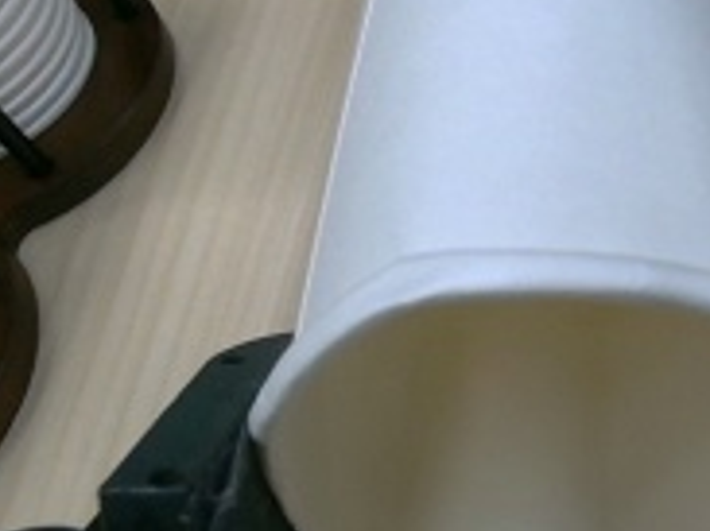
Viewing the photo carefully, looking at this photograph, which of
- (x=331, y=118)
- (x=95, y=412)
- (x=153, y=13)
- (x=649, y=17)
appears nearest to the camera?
(x=649, y=17)

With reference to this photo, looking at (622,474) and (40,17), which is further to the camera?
(40,17)

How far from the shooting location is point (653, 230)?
0.195ft

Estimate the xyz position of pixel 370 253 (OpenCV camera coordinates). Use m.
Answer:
(0.001, -0.001, 0.066)

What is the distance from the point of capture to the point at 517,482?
7.4 centimetres

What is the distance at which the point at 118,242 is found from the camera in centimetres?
25.2

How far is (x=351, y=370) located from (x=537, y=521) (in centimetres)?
2.7

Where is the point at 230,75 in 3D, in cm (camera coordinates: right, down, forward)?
(-3.7, -5.9, 27.8)

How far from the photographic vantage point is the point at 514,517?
7.8 cm

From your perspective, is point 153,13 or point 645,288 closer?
point 645,288

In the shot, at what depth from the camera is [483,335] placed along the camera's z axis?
0.061 m

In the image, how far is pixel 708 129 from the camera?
69 mm

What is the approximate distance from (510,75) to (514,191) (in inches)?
0.55

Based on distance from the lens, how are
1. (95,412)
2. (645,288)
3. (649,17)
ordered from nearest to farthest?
(645,288) → (649,17) → (95,412)

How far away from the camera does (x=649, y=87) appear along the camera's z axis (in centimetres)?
7.0

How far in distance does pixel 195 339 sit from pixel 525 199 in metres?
0.173

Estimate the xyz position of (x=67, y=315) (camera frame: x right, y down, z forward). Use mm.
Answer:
(-76, 14, 242)

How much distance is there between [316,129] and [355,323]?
0.646 feet

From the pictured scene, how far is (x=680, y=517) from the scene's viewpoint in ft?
0.248

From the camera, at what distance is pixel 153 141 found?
271 mm
